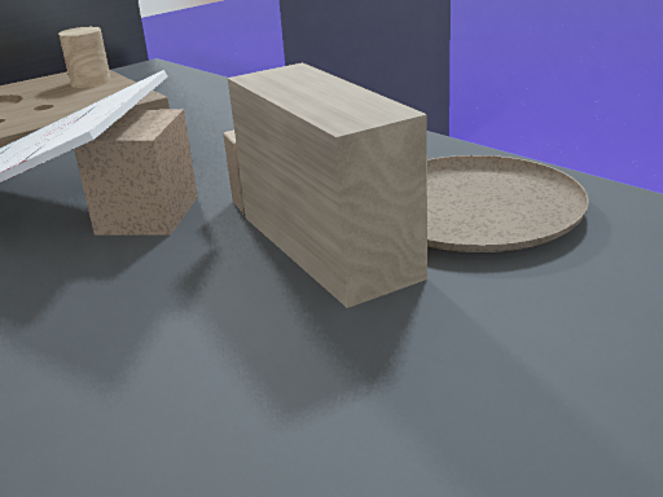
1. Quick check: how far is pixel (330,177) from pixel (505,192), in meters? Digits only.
0.190
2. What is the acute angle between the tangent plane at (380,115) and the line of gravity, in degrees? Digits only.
90
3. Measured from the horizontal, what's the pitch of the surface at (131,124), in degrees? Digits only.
0
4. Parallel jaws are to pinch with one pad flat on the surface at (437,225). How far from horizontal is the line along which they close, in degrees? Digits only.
90
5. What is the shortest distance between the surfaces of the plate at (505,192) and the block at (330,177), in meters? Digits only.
0.006
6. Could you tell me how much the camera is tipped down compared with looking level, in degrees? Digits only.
28
